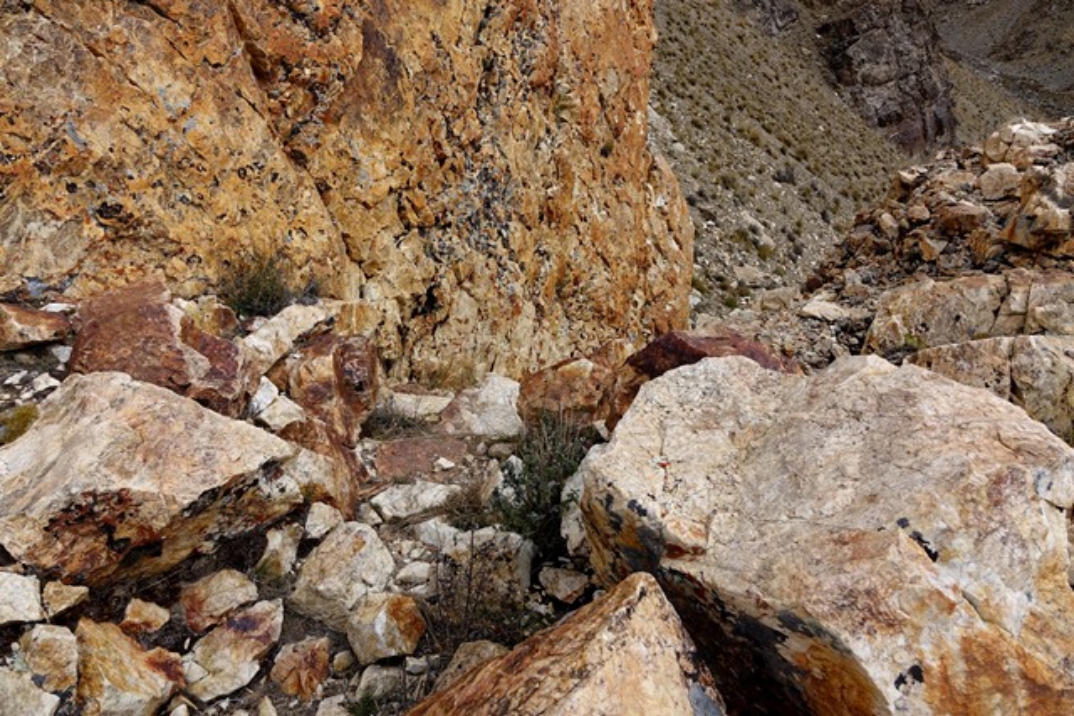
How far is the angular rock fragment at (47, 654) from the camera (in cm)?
249.4
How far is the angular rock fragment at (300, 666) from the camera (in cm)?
296.1
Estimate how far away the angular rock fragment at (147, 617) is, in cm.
292.6
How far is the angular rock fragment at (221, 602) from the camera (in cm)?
310.7
